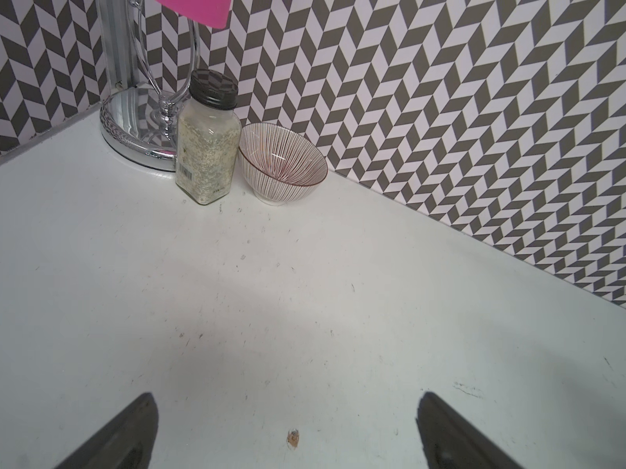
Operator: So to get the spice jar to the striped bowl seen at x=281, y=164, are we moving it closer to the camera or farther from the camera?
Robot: farther
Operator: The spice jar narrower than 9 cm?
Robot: yes
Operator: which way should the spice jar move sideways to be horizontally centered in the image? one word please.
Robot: right
